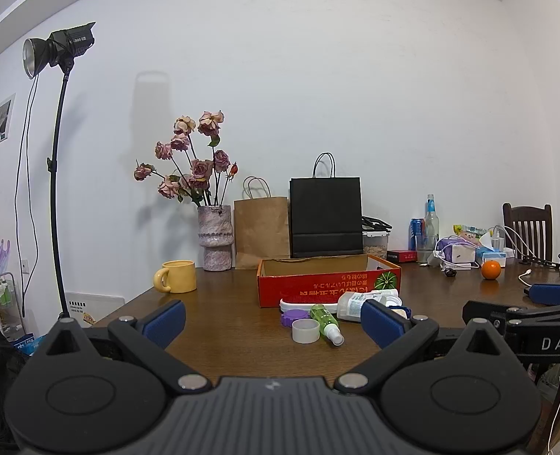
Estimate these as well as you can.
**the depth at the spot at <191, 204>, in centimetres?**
It's roughly 108.5 centimetres from the lens.

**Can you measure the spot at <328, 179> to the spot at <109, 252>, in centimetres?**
It's about 102.2 centimetres.

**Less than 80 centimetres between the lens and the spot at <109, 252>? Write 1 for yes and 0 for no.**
0

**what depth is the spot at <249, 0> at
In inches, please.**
40.6 inches or so.

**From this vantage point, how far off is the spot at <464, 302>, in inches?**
Maybe 19.5 inches.

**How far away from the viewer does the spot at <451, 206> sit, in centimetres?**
Close to 105.9 centimetres.

